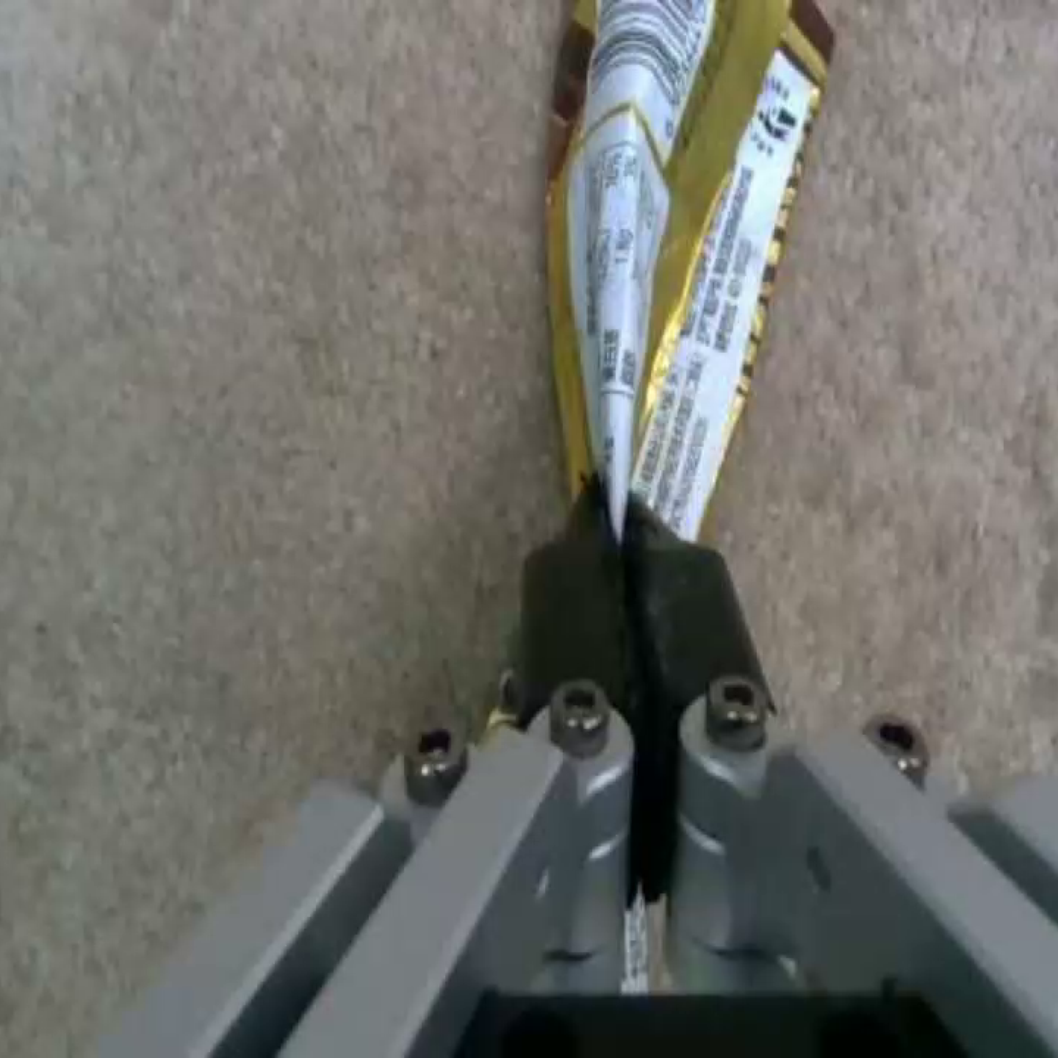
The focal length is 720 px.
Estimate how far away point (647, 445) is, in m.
0.135
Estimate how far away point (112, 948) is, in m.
0.119
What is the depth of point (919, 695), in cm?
15.3
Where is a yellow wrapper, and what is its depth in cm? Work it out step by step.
Position in the image: (685, 97)
Edge pixels: (547, 219), (773, 275)
Apparent size = √((773 − 547)² + (275 − 219)²) = 233 px
Real size ≈ 4.6 cm
Distance from the camera = focal length × real size ÷ apparent size = 720 × 4.6 ÷ 233 = 14.2 cm
